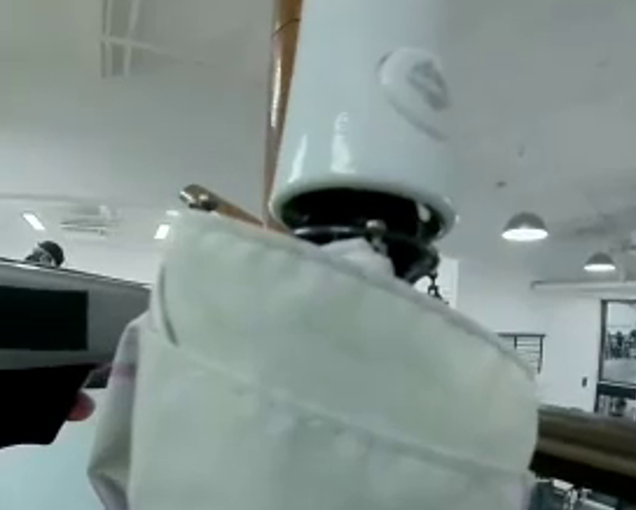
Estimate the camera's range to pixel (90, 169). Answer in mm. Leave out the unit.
3327
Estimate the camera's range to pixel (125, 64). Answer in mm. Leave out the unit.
3116
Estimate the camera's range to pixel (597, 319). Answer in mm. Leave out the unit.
5355
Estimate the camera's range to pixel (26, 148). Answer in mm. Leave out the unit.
2999
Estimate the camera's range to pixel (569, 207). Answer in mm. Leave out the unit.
4783
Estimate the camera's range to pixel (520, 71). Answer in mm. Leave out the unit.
3030
